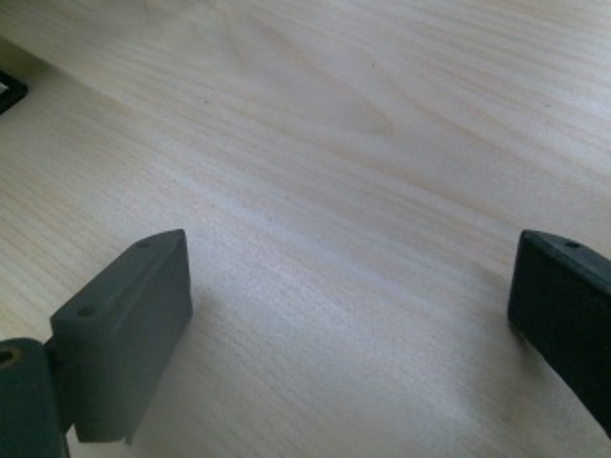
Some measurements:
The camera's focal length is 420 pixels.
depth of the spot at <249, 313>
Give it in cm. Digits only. 10.4
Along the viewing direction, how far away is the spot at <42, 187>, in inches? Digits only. 4.9
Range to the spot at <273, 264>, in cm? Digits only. 11.0
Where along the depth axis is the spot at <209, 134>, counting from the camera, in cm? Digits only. 13.2
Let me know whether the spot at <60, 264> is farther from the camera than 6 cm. yes
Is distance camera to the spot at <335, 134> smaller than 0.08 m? no
